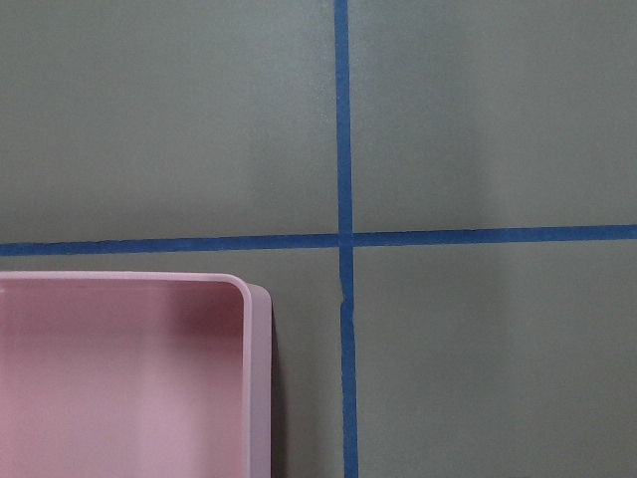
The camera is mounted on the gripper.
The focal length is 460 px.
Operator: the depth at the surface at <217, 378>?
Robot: It's 337 mm away.
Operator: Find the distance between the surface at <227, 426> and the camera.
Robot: Somewhere near 334 mm.
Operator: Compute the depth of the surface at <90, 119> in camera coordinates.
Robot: The camera is 361 mm from the surface at <90, 119>.
